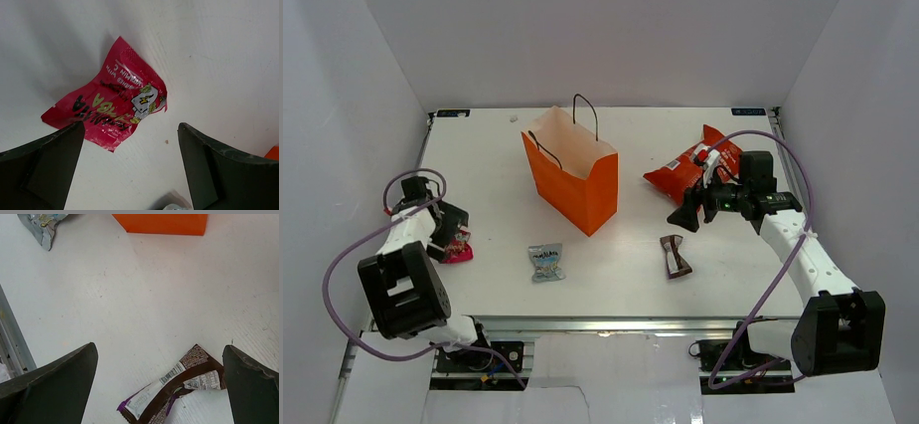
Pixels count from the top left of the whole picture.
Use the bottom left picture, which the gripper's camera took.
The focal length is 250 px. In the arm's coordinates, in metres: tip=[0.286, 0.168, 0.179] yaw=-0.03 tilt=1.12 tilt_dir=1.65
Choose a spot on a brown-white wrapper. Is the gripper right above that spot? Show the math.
Brown-white wrapper: at (167, 390)
Going straight down, the gripper lands at: (191, 364)
Offset right in the image ≈ -0.024 m
Offset up in the image ≈ -0.029 m
Image right, in the arm's axes = (cos(yaw), sin(yaw)) = (cos(-0.03), sin(-0.03)) = (1.000, -0.030)
Image up, in the arm's axes = (-sin(yaw), cos(yaw)) = (0.030, 1.000)
Move = offset right × image right + offset up × image up = -0.024 × (1.000, -0.030) + (-0.029) × (0.030, 1.000) = (-0.025, -0.028) m
Target = tip + move = (0.286, 0.168) + (-0.025, -0.028) = (0.261, 0.140) m
Distance to move = √((-0.025)² + (-0.028)²) = 0.038 m
Lined up (within 0.02 m)? 0.038 ≥ 0.02, so no
